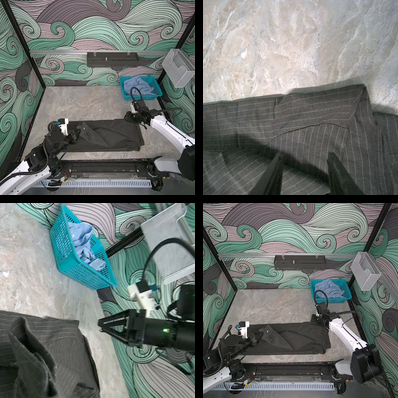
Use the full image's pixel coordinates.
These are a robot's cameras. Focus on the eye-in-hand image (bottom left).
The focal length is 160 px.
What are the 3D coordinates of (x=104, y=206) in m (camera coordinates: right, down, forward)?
(0.016, -0.363, 0.762)

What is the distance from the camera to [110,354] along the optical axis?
70.7 cm

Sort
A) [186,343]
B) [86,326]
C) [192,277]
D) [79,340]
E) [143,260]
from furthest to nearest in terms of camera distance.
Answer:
[143,260], [192,277], [86,326], [79,340], [186,343]

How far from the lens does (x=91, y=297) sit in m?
0.778

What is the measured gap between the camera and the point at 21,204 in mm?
576

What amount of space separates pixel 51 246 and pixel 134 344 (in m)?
0.466

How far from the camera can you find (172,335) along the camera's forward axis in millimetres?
368

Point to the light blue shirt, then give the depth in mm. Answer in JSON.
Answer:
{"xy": [83, 241], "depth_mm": 783}

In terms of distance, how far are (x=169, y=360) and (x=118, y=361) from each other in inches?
7.90

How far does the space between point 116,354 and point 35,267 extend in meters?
0.543

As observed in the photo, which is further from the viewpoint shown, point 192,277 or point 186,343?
point 192,277

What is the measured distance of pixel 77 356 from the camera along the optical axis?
0.493 metres

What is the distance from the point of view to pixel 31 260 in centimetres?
49.0

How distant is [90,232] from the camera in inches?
30.40

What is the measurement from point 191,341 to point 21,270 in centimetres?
41.2

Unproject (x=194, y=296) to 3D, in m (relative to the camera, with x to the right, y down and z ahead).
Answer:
(0.165, -0.004, 0.359)

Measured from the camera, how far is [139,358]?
0.798m

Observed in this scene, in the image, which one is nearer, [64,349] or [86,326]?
[64,349]
